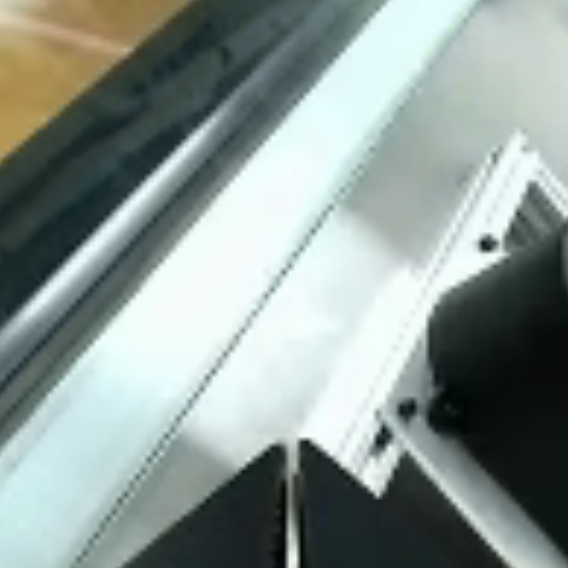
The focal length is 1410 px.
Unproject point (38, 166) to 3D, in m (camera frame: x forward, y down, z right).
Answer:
(0.510, -0.043, -0.089)

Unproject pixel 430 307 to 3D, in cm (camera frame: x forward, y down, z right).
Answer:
(59.0, 1.0, 6.1)

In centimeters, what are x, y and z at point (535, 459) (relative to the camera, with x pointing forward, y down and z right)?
(54.9, 6.9, 9.8)

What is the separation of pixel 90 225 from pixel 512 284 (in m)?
0.164

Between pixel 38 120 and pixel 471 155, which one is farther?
pixel 471 155

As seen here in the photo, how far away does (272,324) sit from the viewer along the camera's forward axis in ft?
1.794

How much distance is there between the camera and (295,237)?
58.0 cm

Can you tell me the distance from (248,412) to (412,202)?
189 millimetres

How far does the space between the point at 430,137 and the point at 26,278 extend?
0.283 m

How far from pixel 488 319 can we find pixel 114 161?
15.8 centimetres

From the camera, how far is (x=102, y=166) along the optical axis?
0.535 meters

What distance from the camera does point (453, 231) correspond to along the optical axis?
659 millimetres

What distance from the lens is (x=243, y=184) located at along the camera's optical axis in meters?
0.574

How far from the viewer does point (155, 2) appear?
0.602 metres

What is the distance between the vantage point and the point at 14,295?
475mm

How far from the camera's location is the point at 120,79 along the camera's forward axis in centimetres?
56.4

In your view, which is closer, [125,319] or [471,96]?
[125,319]

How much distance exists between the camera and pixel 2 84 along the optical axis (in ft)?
1.692

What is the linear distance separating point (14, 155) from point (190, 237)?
0.239ft

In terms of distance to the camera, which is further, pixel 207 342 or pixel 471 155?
pixel 471 155

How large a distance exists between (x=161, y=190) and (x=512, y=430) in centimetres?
16.6
